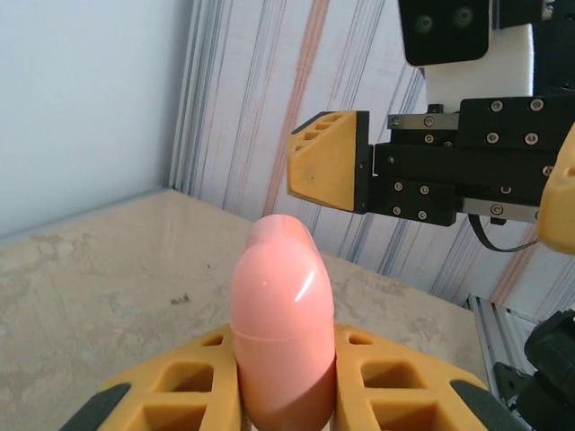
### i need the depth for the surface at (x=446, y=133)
Estimated at 190 mm.

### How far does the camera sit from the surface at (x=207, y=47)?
Looks like 789 mm.

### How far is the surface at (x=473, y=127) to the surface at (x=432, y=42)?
46 mm or so.

